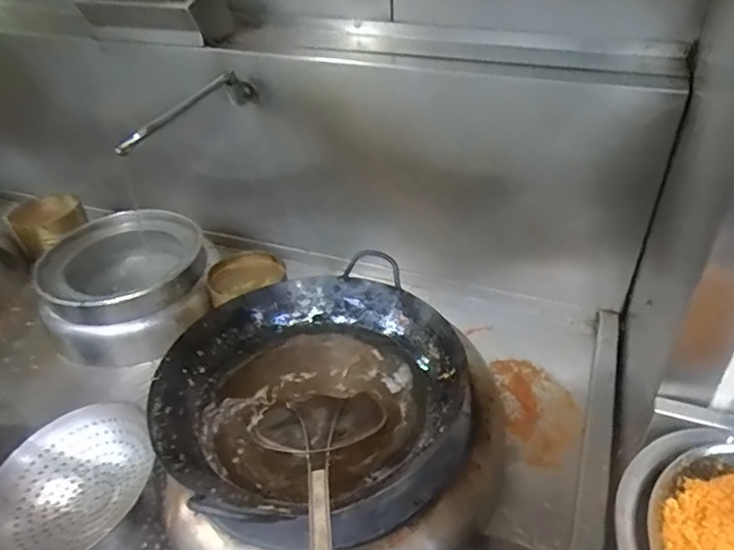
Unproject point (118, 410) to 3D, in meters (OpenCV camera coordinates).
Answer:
(-0.393, 0.216, 0.889)

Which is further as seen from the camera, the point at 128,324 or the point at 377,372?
the point at 128,324

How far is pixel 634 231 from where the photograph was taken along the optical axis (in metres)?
1.043

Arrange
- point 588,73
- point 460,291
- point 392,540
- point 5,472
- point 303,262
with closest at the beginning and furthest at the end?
point 392,540 < point 5,472 < point 588,73 < point 460,291 < point 303,262

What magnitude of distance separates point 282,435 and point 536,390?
0.492 metres

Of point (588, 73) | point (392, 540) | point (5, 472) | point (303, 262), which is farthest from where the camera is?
point (303, 262)

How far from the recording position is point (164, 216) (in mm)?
1269

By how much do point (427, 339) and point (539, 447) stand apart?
272 mm

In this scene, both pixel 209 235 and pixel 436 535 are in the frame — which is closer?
pixel 436 535

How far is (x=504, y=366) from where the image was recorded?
1001 mm

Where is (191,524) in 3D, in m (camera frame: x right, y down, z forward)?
(-0.241, 0.346, 0.765)

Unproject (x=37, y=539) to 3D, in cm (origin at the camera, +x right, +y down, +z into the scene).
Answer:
(-46.9, 38.0, 80.8)

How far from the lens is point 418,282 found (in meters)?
1.175

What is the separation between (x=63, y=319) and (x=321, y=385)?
0.589m

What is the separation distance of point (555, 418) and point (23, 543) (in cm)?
83.4

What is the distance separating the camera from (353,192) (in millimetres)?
1202

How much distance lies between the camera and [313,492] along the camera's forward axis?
2.071 ft

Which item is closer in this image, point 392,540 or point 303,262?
point 392,540

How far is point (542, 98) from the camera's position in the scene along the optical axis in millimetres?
1023

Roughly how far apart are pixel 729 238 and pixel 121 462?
2.948 ft

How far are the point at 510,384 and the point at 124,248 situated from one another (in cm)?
85.3

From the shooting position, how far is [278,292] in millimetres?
946

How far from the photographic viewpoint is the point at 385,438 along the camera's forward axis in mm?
738
